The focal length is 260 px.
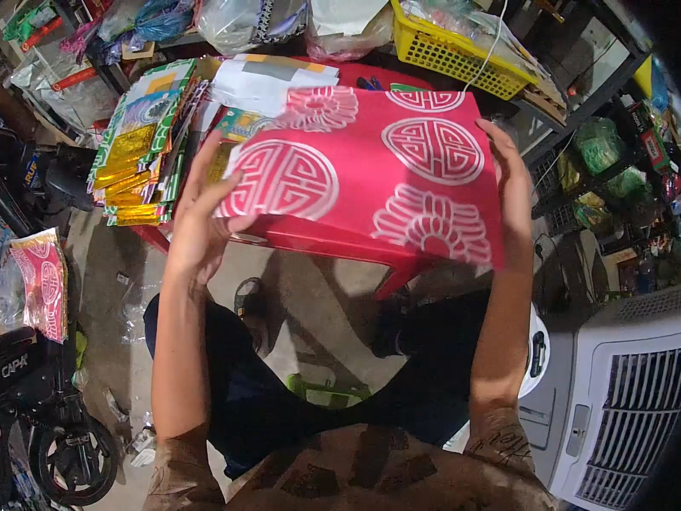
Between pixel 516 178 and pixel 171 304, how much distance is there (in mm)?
420

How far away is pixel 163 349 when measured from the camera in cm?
23.0

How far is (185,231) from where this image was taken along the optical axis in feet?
0.734

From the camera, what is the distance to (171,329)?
231 millimetres

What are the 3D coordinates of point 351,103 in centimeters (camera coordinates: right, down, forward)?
(2.2, -22.3, 34.1)

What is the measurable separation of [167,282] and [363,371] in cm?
70.1

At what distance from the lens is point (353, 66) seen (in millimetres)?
451

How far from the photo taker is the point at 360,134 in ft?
1.022

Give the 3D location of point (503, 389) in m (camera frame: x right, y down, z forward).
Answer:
(0.238, 0.186, 0.284)

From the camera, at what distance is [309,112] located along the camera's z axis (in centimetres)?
33.1

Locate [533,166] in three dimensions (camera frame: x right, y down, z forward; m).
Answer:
(0.976, -0.434, 0.986)

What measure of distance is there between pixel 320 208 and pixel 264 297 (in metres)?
0.614

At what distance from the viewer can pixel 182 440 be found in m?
0.214

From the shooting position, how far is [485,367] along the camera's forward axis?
312mm

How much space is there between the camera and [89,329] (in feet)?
2.053
